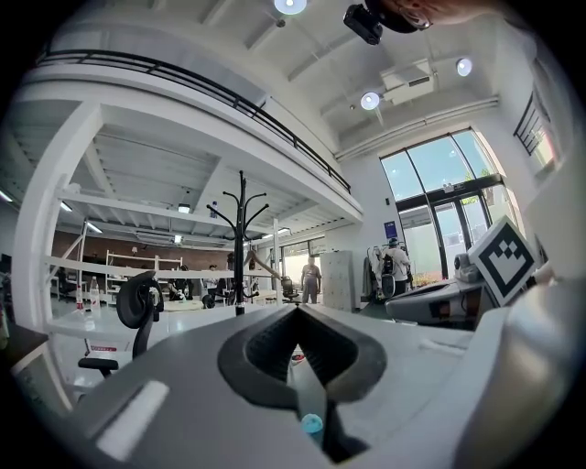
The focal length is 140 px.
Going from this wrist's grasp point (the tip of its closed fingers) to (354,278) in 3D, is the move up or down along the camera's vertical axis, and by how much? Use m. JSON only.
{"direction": "down", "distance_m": 1.249}

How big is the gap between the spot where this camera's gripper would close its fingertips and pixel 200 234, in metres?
1.661

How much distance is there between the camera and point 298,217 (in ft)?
12.842

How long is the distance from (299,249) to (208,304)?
4.255 m

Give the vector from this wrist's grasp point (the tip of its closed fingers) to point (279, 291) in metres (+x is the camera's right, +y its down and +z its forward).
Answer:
(-0.149, 0.519, 1.207)

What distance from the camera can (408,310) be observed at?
12.1cm

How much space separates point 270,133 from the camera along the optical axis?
4.749ft

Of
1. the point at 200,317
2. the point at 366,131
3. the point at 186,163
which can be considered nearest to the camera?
the point at 200,317

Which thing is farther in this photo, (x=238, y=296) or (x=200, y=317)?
(x=200, y=317)

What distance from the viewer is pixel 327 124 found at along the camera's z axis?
367.6cm

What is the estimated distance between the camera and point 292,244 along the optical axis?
18.545 feet

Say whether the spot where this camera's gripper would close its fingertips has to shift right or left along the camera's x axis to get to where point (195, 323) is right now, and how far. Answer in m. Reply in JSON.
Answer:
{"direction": "left", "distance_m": 0.821}

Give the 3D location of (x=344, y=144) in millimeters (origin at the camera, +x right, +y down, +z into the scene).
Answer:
(1736, -3089, 4078)

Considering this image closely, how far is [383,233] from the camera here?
3409 mm

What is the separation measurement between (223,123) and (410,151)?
496.2 centimetres

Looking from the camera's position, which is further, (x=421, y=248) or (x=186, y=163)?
(x=421, y=248)

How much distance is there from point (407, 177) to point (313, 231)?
3468 millimetres

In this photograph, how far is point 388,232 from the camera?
10.884ft

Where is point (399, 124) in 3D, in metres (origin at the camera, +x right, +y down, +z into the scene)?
(3.065, -3.208, 2.768)

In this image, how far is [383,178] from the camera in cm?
348.8

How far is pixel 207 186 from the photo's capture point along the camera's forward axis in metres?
1.810

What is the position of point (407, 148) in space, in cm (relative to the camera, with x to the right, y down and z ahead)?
(354.3, -267.0, 315.7)

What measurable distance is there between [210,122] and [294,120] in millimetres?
2817

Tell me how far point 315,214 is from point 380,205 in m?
1.896

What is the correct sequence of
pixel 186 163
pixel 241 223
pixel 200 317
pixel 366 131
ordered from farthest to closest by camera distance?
pixel 366 131, pixel 186 163, pixel 200 317, pixel 241 223

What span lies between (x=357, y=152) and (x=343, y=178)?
93.8cm

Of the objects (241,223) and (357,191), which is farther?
(357,191)
